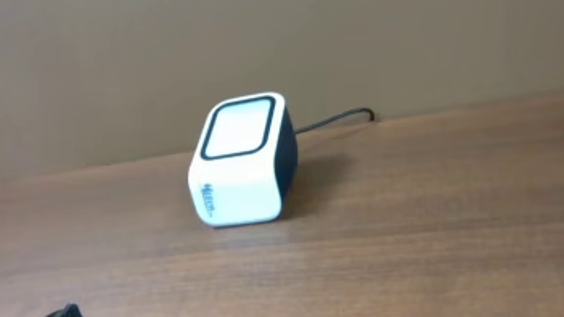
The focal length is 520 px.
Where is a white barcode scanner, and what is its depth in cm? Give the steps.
Pixel: (248, 152)
Opposite edges: (189, 166), (296, 153)
Apparent size = sqrt((296 - 189)**2 + (166 - 153)**2) = 108 px
True size ~ 10.5 cm
Distance = focal length * true size / apparent size = 520 * 10.5 / 108 = 50.6 cm
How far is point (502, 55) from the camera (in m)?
0.577
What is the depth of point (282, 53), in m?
0.619
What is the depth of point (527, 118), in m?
0.551
